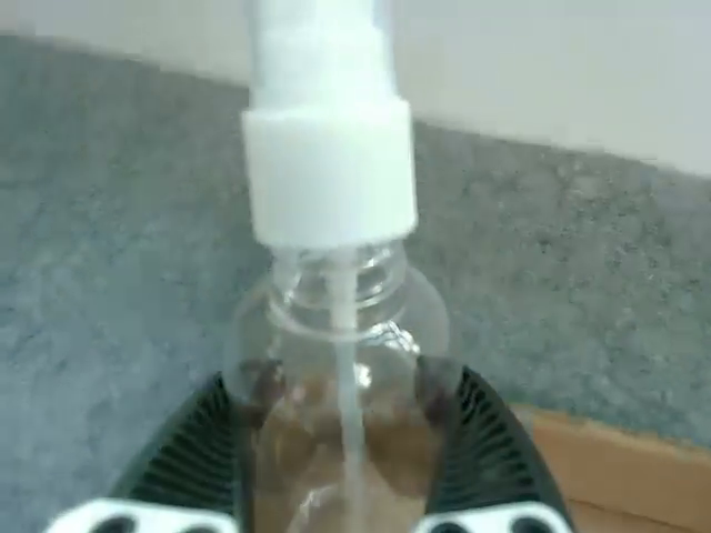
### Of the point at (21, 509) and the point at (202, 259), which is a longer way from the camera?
The point at (202, 259).

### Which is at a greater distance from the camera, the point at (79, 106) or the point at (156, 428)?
The point at (79, 106).

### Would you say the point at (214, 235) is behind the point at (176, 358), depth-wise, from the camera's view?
Yes.

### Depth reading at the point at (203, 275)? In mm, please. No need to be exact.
~211 mm.

